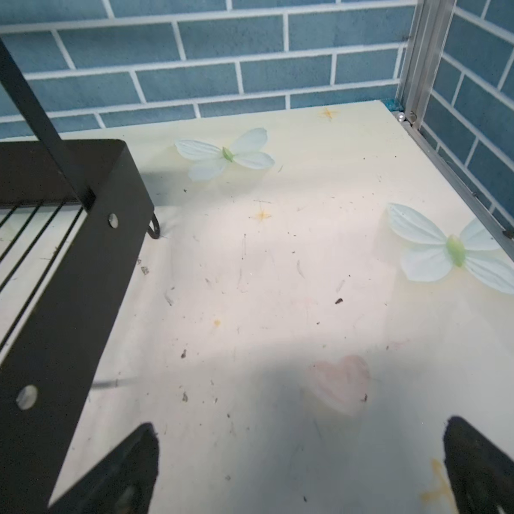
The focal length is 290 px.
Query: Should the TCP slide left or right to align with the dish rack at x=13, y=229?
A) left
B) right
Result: A
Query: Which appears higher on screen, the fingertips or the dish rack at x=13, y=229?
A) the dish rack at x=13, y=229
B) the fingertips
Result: A
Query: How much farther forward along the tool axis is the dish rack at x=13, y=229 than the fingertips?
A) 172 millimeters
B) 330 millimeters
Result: A
